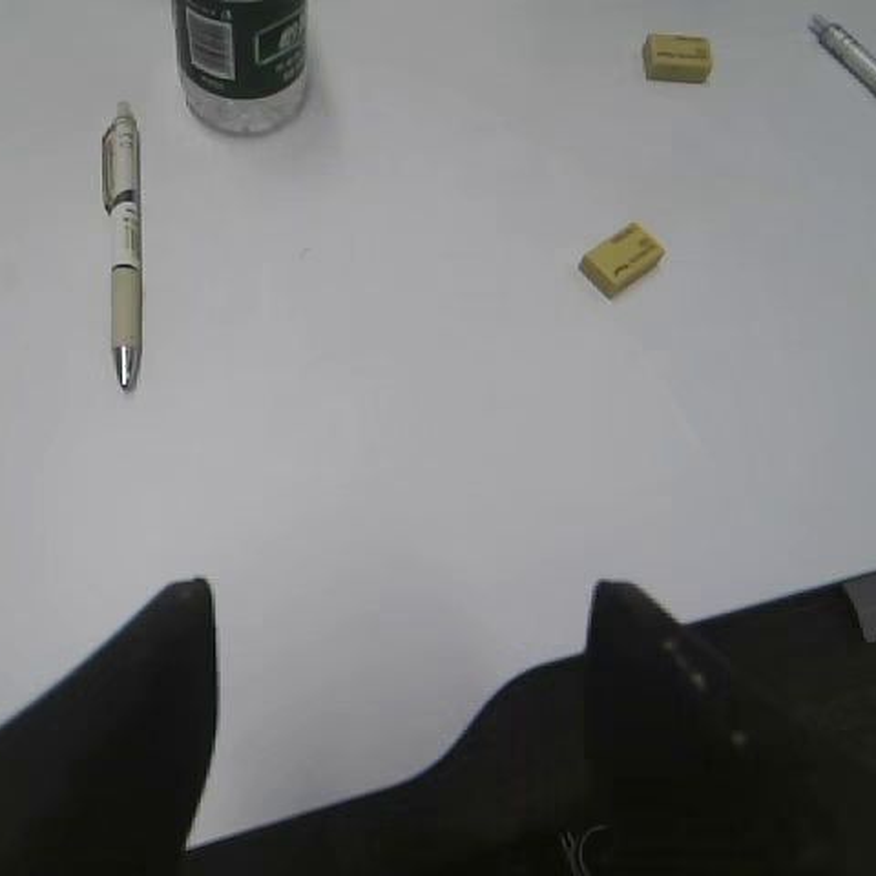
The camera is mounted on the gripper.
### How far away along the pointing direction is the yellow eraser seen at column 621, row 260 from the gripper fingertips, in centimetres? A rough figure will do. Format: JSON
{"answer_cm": 30}

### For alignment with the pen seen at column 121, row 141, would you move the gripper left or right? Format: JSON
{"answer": "left"}

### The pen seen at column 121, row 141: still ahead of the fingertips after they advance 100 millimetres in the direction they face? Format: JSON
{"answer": true}

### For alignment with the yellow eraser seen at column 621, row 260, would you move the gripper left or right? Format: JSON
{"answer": "right"}

